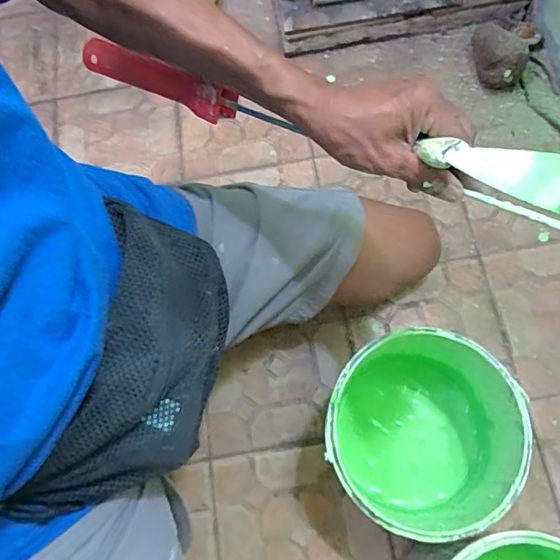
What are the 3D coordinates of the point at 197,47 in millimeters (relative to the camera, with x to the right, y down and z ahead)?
(-55, -158, 340)

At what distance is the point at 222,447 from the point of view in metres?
0.66

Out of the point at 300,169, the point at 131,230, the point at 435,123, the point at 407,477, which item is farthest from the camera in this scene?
the point at 300,169

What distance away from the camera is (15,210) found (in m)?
0.30

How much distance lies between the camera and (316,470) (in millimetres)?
633

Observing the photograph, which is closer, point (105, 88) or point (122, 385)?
point (122, 385)

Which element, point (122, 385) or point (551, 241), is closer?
point (122, 385)

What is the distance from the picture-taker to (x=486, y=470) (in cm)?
56.4

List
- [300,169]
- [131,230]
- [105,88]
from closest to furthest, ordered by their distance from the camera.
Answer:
[131,230] → [300,169] → [105,88]

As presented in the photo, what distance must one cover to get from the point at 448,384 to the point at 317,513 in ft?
0.72

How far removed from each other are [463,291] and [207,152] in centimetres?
43.9

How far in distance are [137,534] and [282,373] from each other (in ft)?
0.95

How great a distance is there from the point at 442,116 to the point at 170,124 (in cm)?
58.4

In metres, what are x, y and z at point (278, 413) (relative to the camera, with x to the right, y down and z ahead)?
(-0.001, 0.172, 0.669)

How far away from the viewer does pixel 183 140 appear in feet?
2.63

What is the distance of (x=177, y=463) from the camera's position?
38.9 cm

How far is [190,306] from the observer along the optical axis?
0.36 metres

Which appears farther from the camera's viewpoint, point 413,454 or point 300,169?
point 300,169

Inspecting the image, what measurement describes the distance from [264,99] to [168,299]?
155mm

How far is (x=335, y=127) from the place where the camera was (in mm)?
329

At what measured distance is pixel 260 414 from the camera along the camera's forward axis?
0.67m

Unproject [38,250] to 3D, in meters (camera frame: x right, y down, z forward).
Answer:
(-0.141, -0.018, 0.308)

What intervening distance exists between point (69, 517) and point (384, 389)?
374mm
